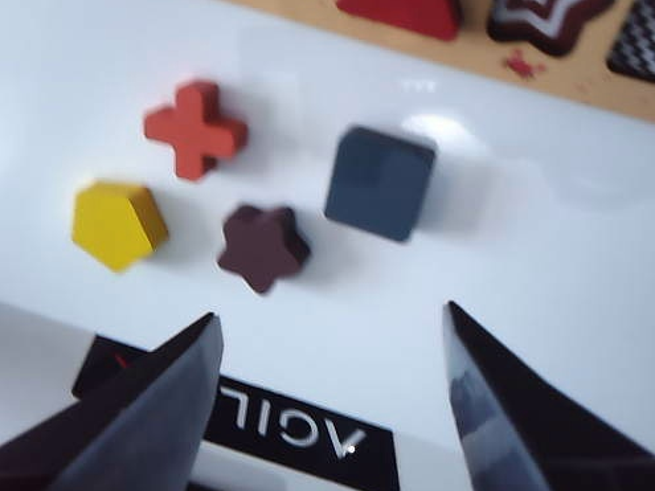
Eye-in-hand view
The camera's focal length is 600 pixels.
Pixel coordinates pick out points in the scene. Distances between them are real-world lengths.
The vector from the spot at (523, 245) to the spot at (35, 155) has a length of 19.6 centimetres.
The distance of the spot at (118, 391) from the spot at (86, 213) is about 17.3 centimetres.
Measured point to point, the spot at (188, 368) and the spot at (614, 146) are 15.2 centimetres apart.
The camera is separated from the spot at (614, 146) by 18.8 centimetres.
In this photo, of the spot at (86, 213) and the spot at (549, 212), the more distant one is the spot at (86, 213).
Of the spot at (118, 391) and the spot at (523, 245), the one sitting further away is the spot at (523, 245).
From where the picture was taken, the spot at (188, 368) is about 10.2 centimetres away.
